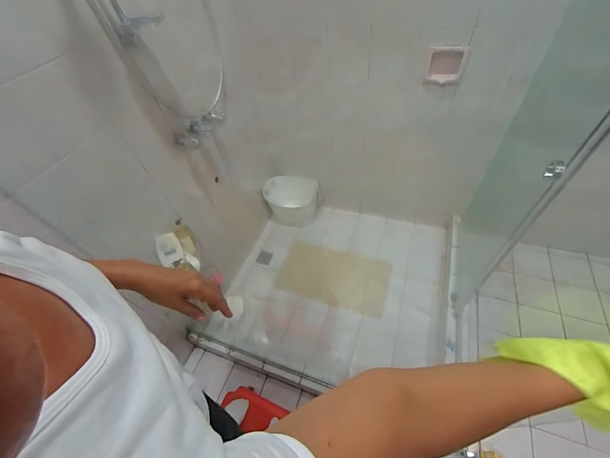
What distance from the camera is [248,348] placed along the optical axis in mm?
1499

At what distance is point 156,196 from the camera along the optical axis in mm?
1139

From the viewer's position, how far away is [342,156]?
192.4 centimetres

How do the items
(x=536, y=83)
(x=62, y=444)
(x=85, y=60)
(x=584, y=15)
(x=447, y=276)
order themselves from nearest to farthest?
1. (x=62, y=444)
2. (x=85, y=60)
3. (x=584, y=15)
4. (x=536, y=83)
5. (x=447, y=276)

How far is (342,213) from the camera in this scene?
2241 mm

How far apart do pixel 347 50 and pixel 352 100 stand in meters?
0.264

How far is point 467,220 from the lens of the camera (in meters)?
1.832

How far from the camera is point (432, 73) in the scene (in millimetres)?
1282

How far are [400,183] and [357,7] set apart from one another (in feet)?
3.565

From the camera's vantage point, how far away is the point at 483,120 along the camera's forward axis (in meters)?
1.424

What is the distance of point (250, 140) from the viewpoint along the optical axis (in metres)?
1.848

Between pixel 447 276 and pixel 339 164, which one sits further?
pixel 339 164

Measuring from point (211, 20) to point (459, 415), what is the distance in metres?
1.587

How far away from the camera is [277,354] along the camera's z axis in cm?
147.5

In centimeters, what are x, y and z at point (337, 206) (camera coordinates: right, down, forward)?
(26.9, -18.8, 224.3)

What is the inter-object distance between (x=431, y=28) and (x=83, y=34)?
1.304 m

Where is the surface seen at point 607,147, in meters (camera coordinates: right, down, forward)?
(1.602, -0.433, 1.424)

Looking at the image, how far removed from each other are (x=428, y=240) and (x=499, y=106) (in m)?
0.891

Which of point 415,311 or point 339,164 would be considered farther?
point 339,164

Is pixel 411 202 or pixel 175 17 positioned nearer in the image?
pixel 175 17

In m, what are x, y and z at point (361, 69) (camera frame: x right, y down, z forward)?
(0.295, -0.837, 1.416)

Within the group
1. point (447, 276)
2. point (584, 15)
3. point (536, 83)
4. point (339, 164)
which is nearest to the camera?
point (584, 15)

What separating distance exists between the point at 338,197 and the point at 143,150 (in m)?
1.454
